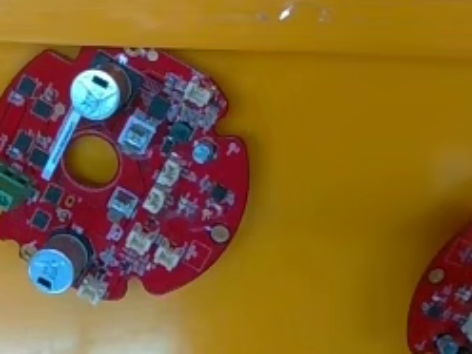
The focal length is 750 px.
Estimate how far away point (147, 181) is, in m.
0.254
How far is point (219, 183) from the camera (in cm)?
25.2
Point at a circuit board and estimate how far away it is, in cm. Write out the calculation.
Location: (172, 196)
Opposite edges: (3, 97), (229, 239)
Apparent size = √((229 − 3)² + (239 − 97)²) = 267 px
Real size ≈ 9.0 cm
Distance = focal length × real size / apparent size = 750 × 9.0 / 267 = 25.3 cm
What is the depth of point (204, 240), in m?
0.258
